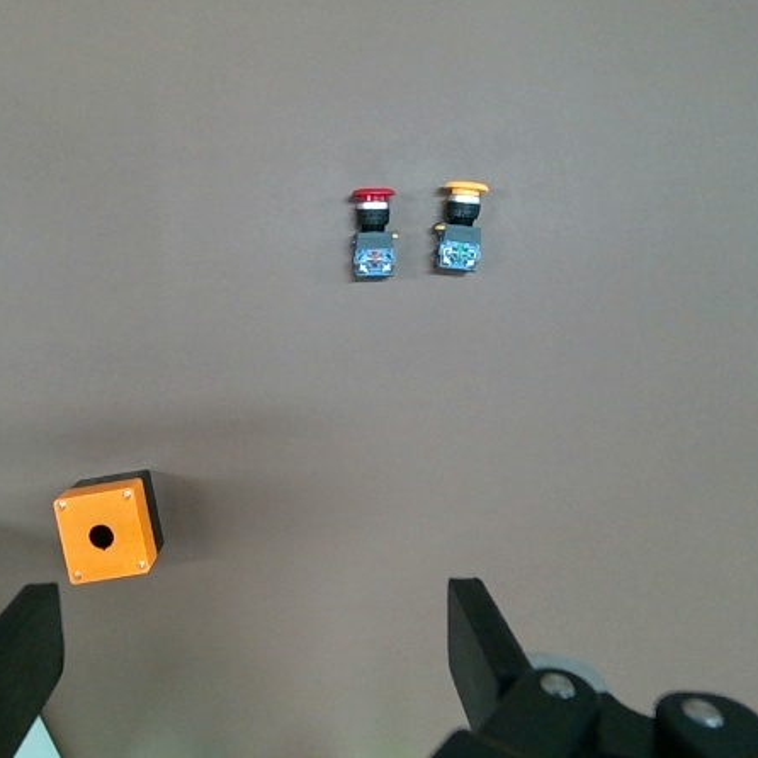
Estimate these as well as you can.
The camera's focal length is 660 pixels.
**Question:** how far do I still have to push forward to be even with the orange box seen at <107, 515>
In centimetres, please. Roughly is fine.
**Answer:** About 39 centimetres

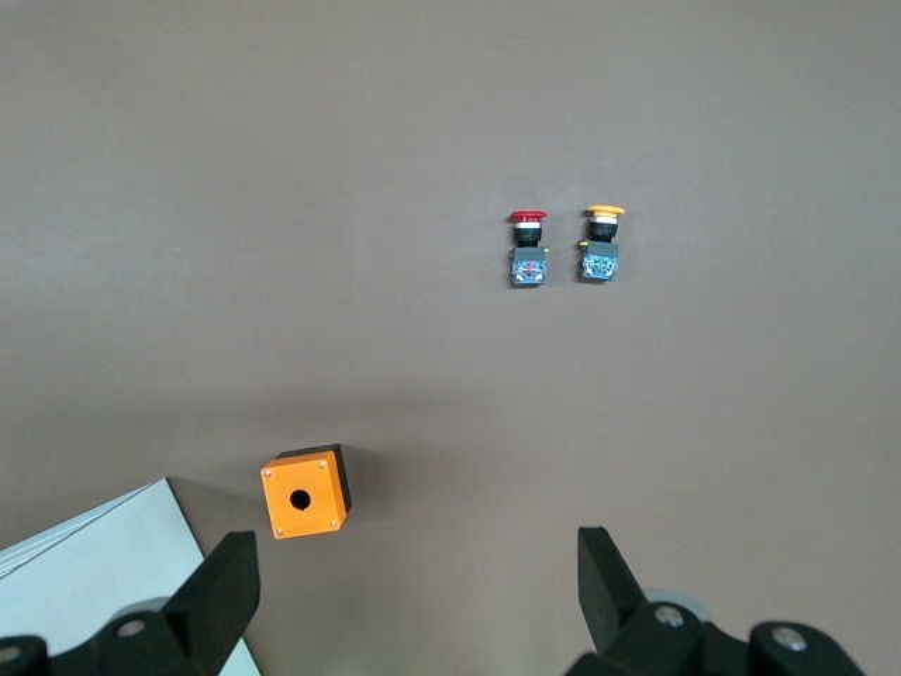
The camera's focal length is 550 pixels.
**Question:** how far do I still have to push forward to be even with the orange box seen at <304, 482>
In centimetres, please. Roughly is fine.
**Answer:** About 39 centimetres

